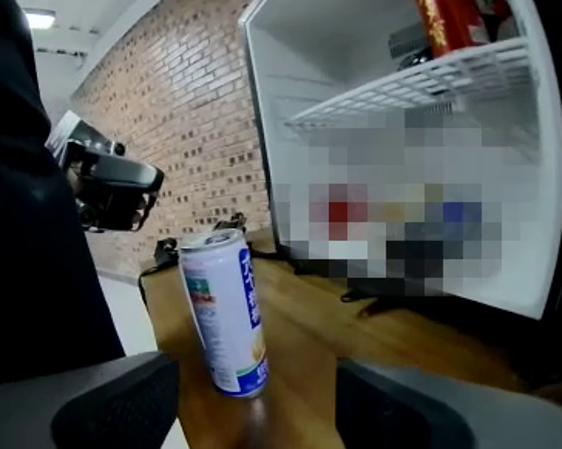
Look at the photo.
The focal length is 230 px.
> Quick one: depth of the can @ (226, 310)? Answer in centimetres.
~16.2 cm
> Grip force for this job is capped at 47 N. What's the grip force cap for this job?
The grip force cap is 47 N.
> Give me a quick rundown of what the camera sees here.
A white and blue drink can stands on a brown wooden surface between the two dark gripper fingers. To the right is an open white compartment with a wire shelf holding something red, and its middle is pixelated. A brick wall is in the back, with a dark device and part of someone or something in black on the left.
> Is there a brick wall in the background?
Yes, there's a brick wall behind the table.
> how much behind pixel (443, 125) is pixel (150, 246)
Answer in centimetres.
~170.1 cm
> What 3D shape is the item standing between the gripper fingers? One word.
Cylinder
